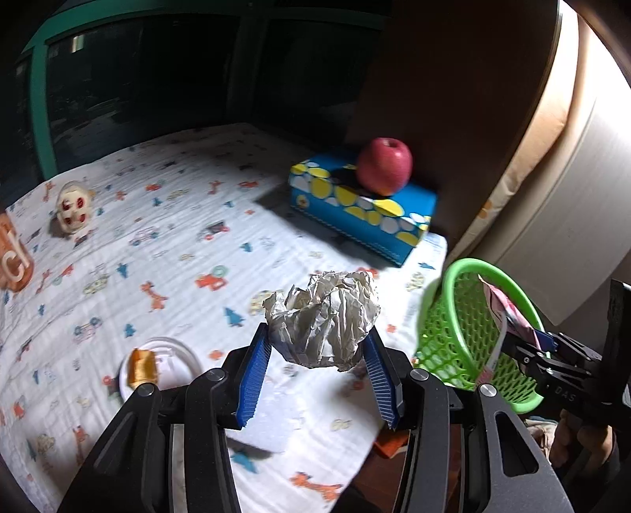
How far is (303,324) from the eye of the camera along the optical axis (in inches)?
4.02

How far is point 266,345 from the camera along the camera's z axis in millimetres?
106

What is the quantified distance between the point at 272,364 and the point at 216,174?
1.328 feet

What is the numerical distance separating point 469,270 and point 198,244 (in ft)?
1.43

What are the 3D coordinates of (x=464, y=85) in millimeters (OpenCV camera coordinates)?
(252, -308, 261)

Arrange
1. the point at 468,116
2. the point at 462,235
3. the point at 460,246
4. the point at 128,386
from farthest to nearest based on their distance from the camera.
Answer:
the point at 460,246 > the point at 462,235 > the point at 468,116 > the point at 128,386

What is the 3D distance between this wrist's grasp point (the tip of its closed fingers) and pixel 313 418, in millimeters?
135

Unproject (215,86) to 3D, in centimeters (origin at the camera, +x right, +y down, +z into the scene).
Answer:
(-30.6, -56.3, 54.9)

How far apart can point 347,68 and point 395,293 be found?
542mm

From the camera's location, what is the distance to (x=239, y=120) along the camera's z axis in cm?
68.7

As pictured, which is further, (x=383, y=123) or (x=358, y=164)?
(x=383, y=123)

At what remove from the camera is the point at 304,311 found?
10.4 cm

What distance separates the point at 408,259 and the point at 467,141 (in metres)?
0.24

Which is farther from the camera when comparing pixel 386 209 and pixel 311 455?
pixel 386 209

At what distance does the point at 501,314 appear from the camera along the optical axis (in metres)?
0.16

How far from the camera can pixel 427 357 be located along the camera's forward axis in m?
0.31

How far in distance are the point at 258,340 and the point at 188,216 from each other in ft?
1.12

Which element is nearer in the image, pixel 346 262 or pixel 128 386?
pixel 128 386

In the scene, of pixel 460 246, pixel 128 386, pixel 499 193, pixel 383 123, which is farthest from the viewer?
pixel 460 246

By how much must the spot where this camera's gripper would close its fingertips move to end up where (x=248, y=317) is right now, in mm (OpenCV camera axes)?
(-76, 22, 140)

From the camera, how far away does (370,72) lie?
1.103 feet

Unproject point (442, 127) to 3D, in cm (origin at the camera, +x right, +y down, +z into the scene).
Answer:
(22.5, -24.8, 33.0)

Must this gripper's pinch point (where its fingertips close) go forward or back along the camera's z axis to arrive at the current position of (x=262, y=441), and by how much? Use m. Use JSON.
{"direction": "forward", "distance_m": 0.032}

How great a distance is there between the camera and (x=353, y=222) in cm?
36.5

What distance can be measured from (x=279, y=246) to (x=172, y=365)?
22.1 cm

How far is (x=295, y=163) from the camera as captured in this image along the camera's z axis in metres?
0.55

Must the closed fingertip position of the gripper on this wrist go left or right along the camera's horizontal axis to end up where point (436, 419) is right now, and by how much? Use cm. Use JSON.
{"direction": "right", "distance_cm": 3.4}
